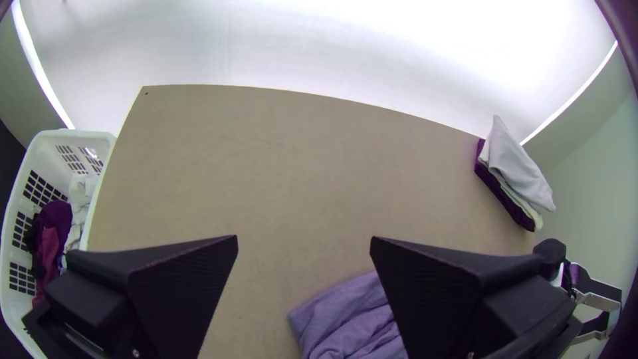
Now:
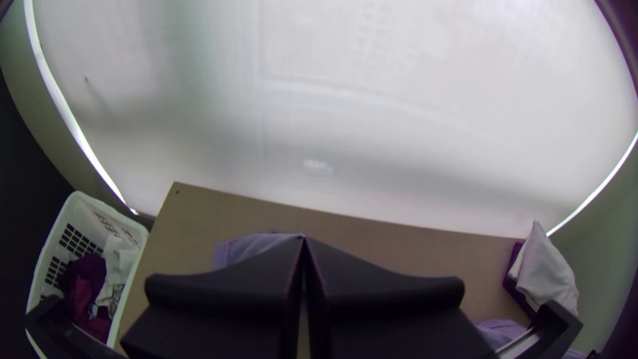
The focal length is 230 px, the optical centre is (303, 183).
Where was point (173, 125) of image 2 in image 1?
[148, 25]
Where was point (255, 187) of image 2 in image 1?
[224, 82]
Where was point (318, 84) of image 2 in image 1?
out of view
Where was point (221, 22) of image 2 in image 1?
out of view
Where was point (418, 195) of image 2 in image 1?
[381, 81]
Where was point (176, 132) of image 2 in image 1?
[150, 32]
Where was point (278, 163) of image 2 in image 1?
[249, 49]
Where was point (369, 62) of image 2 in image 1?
out of view
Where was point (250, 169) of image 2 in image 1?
[220, 61]
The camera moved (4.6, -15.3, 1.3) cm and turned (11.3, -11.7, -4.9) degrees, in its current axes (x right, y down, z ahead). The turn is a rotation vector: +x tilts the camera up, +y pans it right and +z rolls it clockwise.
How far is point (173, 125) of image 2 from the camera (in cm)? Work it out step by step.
Same point in image 1: (148, 25)
Lens distortion: too large to triangulate
Estimated depth ≈ 39.4 cm
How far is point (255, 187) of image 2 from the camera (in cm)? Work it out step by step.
Same point in image 1: (224, 82)
Lens distortion: too large to triangulate
Estimated depth ≈ 52.2 cm
